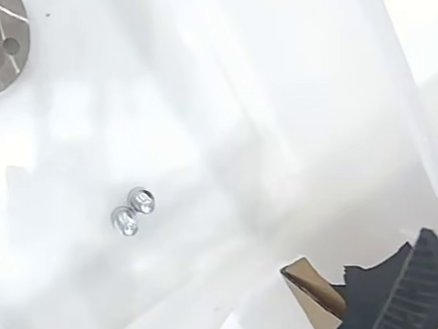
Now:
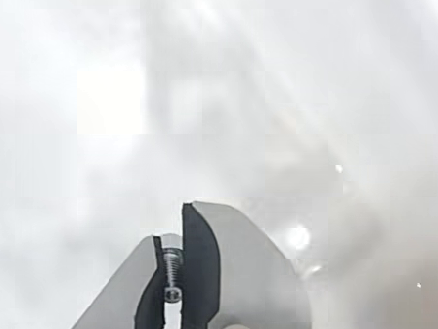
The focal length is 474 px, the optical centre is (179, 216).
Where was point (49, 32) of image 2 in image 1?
[107, 20]
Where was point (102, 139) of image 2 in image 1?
[126, 103]
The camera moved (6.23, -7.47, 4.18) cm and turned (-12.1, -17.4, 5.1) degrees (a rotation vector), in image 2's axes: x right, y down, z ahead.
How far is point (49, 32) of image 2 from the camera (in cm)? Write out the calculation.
Match in image 1: (107, 20)
Lens distortion: too large to triangulate
Estimated depth ≈ 15.3 cm
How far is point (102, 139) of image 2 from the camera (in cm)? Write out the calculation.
Match in image 1: (126, 103)
Lens distortion: small
With the camera's turn undone = (126, 103) rotated by (12.1, 17.4, -5.1) degrees = (258, -13)
Disparity in x = 258 − 102 = 156 px
Pixels from centre = 258 − 179 = 79 px
Depth = (focal length × move right − pixels from centre × move ahead) ÷ disparity = (474 × 6.23 − 79 × 4.18) ÷ 156 = (2953.02 − 330.22) ÷ 156 = 2622.8 ÷ 156 = 16.8 cm
